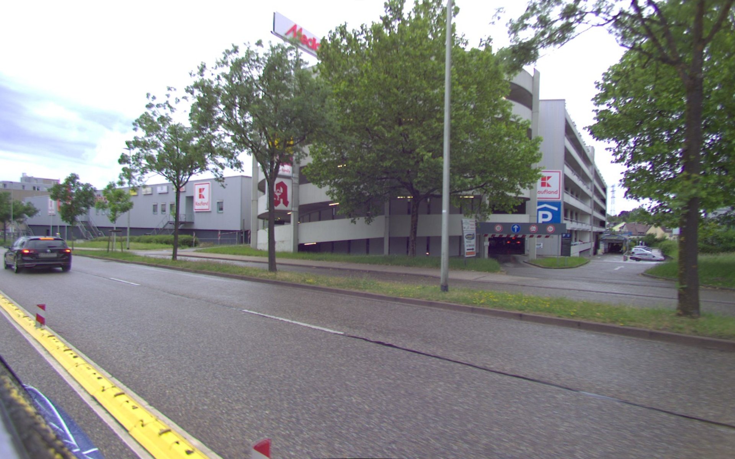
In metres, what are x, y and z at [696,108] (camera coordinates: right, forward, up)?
(5.75, 6.56, 2.01)

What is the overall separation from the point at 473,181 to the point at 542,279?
4808 mm

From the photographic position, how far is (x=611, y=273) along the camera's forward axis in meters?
17.2

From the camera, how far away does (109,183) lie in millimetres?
26181

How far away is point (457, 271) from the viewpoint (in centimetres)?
1722

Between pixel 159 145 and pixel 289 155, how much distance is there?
29.8ft

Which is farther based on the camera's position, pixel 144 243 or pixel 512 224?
pixel 144 243

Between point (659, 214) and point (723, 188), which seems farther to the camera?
point (659, 214)

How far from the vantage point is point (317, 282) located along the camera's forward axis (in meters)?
12.0

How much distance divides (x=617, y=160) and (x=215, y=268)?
19234 mm

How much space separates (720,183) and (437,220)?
631 inches

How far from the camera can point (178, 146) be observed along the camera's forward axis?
18.9m

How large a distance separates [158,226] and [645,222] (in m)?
63.3

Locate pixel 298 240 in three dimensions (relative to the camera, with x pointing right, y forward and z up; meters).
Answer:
(-4.80, 29.11, -0.94)

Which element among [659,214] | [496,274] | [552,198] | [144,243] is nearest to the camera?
[496,274]

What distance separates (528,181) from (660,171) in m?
4.82

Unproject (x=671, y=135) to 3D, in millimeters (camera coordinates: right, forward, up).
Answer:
(12530, 15469, 3647)

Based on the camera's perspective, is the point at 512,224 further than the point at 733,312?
Yes

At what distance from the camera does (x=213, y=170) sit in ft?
67.6

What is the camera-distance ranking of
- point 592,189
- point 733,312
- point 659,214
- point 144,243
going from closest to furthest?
point 733,312 → point 659,214 → point 144,243 → point 592,189

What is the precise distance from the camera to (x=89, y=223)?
260 feet

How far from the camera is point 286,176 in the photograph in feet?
92.4

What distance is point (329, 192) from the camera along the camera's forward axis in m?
22.6
